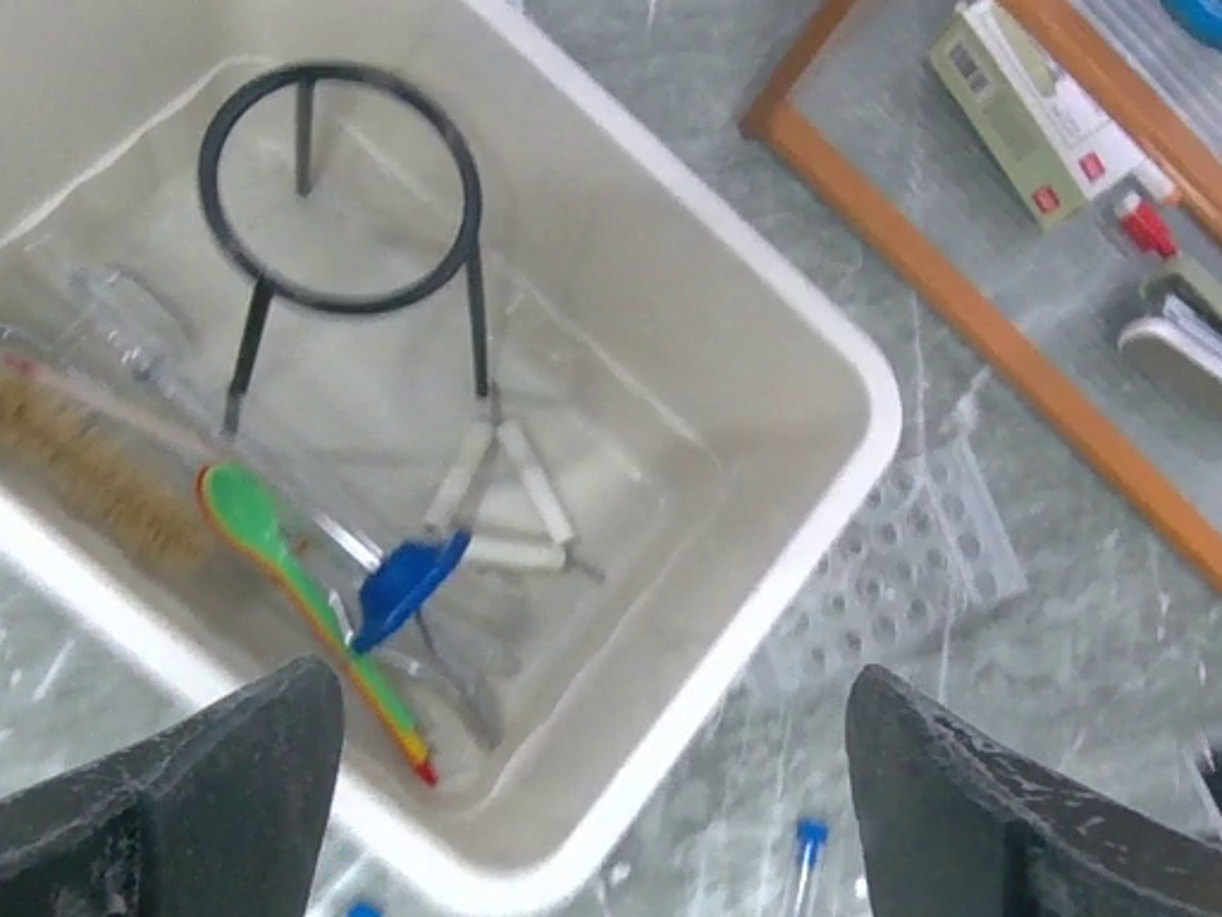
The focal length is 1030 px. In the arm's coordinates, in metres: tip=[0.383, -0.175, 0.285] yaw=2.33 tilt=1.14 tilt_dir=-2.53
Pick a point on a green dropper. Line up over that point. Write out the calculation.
Green dropper: pixel (282, 562)
Where the gripper would land: (405, 749)
Gap right in the picture ≈ -0.050 m
Gap up in the picture ≈ 0.064 m
Picture right, in the arm's axes = (cos(yaw), sin(yaw)) = (cos(2.33), sin(2.33)) = (-0.688, 0.725)
Picture up, in the arm's axes = (-sin(yaw), cos(yaw)) = (-0.725, -0.688)
Move = gap right × picture right + gap up × picture up = -0.050 × (-0.688, 0.725) + 0.064 × (-0.725, -0.688) = (-0.012, -0.080) m
New position = tip + move = (0.383, -0.175) + (-0.012, -0.080) = (0.371, -0.255) m
Length of the move = √((-0.012)² + (-0.080)²) = 0.081 m
Lined up already (within 0.02 m)? 0.081 ≥ 0.02, so no
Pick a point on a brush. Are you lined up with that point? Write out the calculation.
Brush: pixel (91, 454)
Where the gripper would land: (405, 749)
Gap right in the picture ≈ -0.114 m
Gap up in the picture ≈ 0.093 m
Picture right, in the arm's axes = (cos(yaw), sin(yaw)) = (cos(2.33), sin(2.33)) = (-0.688, 0.725)
Picture up, in the arm's axes = (-sin(yaw), cos(yaw)) = (-0.725, -0.688)
Move = gap right × picture right + gap up × picture up = -0.114 × (-0.688, 0.725) + 0.093 × (-0.725, -0.688) = (0.011, -0.147) m
New position = tip + move = (0.383, -0.175) + (0.011, -0.147) = (0.394, -0.322) m
Length of the move = √(0.011² + (-0.147)²) = 0.147 m
Lined up (within 0.02 m)? 0.147 ≥ 0.02, so no
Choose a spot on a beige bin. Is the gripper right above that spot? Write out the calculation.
Beige bin: pixel (748, 299)
Where the gripper would land: (405, 749)
Gap right in the picture ≈ 0.088 m
Gap up in the picture ≈ 0.142 m
Picture right, in the arm's axes = (cos(yaw), sin(yaw)) = (cos(2.33), sin(2.33)) = (-0.688, 0.725)
Picture up, in the arm's axes = (-sin(yaw), cos(yaw)) = (-0.725, -0.688)
Move = gap right × picture right + gap up × picture up = 0.088 × (-0.688, 0.725) + 0.142 × (-0.725, -0.688) = (-0.163, -0.034) m
New position = tip + move = (0.383, -0.175) + (-0.163, -0.034) = (0.220, -0.209) m
Length of the move = √((-0.163)² + (-0.034)²) = 0.167 m
Lined up (within 0.02 m)? 0.167 ≥ 0.02, so no
